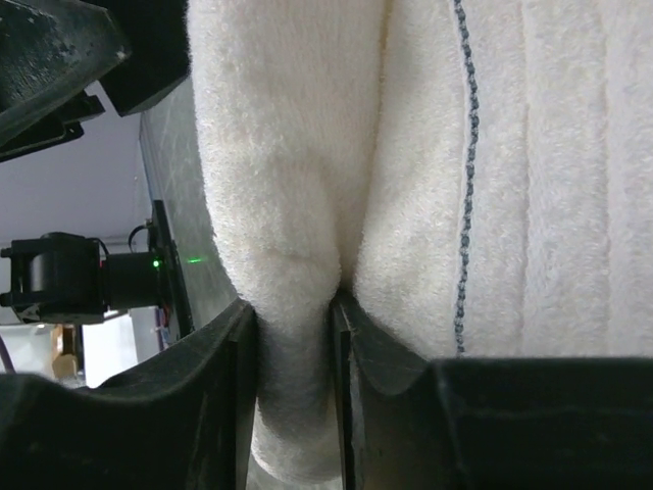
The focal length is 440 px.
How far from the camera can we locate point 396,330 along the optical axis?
0.413 feet

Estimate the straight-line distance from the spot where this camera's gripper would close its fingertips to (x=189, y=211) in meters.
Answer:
0.296

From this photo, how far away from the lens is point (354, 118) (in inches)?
4.99

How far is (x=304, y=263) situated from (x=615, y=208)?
2.85 inches

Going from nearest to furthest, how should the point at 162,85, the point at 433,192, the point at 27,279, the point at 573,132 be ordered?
the point at 573,132, the point at 433,192, the point at 162,85, the point at 27,279

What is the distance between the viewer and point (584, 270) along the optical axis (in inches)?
3.57

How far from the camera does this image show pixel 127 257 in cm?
47.5

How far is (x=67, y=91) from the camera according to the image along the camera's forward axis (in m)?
0.125

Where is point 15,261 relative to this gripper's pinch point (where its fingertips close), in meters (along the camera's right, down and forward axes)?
(-0.288, -0.002, 0.263)

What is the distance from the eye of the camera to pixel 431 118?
119mm

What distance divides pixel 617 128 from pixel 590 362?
0.069 metres

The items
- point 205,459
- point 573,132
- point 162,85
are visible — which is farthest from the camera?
point 162,85

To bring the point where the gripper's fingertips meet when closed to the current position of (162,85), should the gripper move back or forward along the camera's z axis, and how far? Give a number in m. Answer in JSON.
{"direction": "forward", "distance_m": 0.042}

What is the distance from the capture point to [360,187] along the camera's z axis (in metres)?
0.135

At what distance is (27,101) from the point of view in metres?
0.127

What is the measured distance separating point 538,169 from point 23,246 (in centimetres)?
46.9

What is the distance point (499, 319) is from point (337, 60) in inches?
3.07

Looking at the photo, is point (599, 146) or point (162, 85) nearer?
point (599, 146)

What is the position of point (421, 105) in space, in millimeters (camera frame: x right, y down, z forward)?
(26, -38, 122)

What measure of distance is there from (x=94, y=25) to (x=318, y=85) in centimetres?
6.2

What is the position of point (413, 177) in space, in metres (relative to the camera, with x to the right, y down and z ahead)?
(0.024, -0.019, 0.124)

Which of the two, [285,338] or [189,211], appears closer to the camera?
[285,338]

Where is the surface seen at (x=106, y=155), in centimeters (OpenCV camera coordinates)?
(-34.8, -14.1, 68.8)

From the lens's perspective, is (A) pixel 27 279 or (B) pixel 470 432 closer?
(B) pixel 470 432

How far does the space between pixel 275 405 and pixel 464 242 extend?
71 millimetres

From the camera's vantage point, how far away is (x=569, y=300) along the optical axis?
9.4cm

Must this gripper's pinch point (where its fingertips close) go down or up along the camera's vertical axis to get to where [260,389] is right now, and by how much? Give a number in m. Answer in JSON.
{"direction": "down", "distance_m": 0.024}
